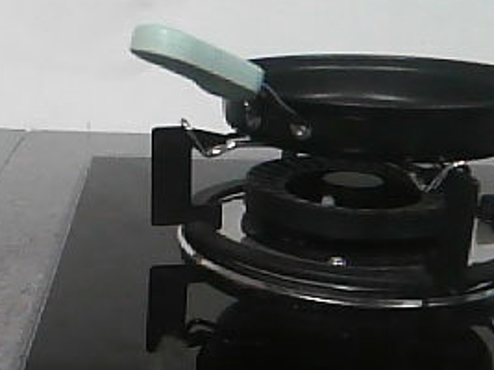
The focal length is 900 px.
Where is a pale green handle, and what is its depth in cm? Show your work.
Location: (193, 56)
Edge pixels: (134, 34), (262, 92)
Size in the image = √((262 − 134)² + (92 − 34)²) = 141 px
True size ≈ 5.9 cm
Depth = focal length × true size ÷ size in the image = 900 × 5.9 ÷ 141 = 37.7 cm
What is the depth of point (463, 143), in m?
0.384
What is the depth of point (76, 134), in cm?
73.0
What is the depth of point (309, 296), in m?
0.394
